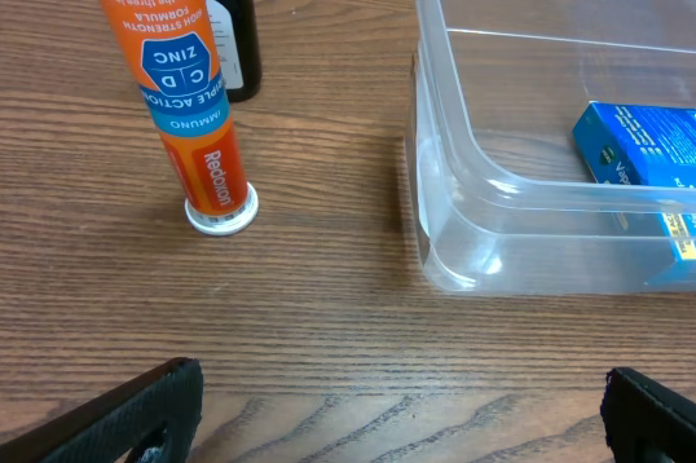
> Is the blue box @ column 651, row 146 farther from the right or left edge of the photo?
Left
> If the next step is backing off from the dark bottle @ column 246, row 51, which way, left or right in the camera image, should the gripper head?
Right
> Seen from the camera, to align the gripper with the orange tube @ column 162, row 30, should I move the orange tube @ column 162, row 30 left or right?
Right
